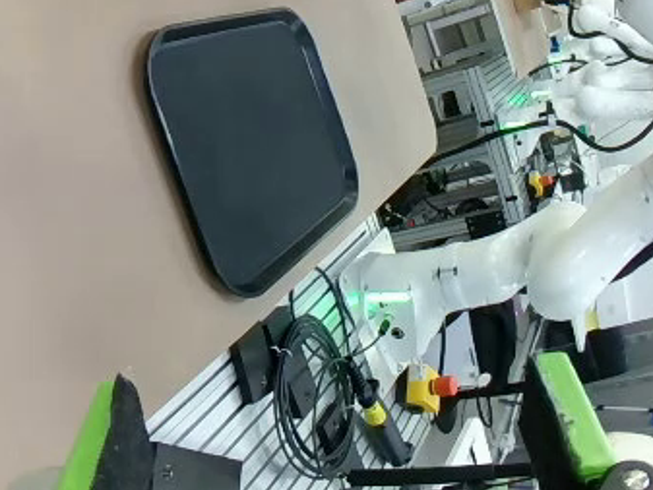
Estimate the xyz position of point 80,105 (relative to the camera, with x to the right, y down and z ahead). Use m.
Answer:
(-0.190, -0.106, 0.512)

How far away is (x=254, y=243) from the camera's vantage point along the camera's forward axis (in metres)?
0.691

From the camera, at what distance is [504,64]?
2.672 meters

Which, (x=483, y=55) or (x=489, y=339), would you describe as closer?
(x=489, y=339)

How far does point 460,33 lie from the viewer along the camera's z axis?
9.467ft

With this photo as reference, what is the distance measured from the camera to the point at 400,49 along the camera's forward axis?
116.8cm

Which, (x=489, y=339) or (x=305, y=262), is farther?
(x=489, y=339)

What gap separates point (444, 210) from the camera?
2.851m

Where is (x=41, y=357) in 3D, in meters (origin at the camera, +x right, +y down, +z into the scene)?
(-0.192, 0.080, 0.448)

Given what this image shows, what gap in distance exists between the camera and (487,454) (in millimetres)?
1401

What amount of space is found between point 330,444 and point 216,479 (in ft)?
0.893

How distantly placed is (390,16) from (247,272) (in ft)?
2.206

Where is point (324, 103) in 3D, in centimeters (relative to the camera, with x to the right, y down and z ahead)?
(-0.2, -17.6, 86.5)

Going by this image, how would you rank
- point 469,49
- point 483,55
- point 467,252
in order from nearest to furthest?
point 467,252 < point 483,55 < point 469,49

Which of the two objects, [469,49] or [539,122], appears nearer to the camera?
[539,122]

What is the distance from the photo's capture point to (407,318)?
3.867ft

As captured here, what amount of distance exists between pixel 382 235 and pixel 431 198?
165.8 centimetres

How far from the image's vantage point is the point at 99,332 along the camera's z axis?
0.498 meters

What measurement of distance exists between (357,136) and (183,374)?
483mm

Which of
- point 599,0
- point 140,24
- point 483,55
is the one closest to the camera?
point 140,24

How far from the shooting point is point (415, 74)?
120.6 cm

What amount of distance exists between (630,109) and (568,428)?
8.655ft

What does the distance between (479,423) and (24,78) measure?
120.0 centimetres
